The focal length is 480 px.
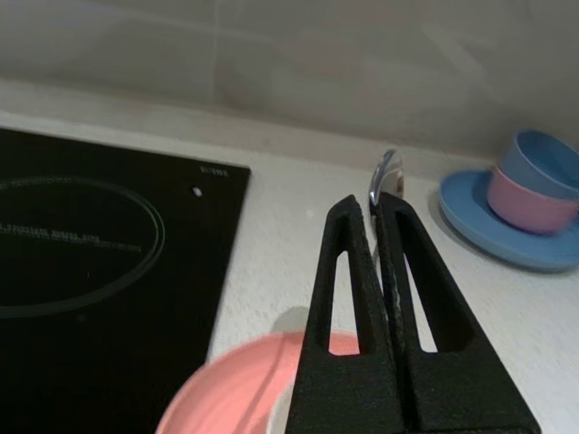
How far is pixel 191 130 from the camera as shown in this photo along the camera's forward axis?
2.036 ft

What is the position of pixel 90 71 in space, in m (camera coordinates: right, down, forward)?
(-0.250, -0.185, 0.634)

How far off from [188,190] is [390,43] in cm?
30.4

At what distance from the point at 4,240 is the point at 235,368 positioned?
23.4cm

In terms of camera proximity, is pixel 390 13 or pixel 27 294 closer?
pixel 27 294

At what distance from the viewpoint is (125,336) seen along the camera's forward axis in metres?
0.34

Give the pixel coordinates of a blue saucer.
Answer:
(511, 235)

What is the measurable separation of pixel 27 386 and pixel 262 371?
14.3 cm

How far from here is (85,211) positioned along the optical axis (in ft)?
1.50

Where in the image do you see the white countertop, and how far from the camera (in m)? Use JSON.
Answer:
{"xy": [527, 344], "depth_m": 0.402}

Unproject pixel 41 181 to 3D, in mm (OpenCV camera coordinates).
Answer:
(-239, -33, 486)

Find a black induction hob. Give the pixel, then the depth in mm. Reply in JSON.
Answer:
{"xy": [31, 256], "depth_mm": 398}

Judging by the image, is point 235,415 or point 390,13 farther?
point 390,13

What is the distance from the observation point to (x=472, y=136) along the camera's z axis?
63.8cm

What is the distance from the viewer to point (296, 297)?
16.04 inches

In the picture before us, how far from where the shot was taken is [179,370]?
32.5cm

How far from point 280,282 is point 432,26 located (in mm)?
370

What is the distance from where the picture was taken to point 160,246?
43.0 cm

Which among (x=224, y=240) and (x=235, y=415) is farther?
(x=224, y=240)

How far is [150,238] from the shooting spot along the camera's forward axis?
438 mm

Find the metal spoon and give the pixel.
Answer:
(385, 176)

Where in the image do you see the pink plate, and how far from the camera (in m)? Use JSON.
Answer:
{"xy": [220, 416], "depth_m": 0.293}
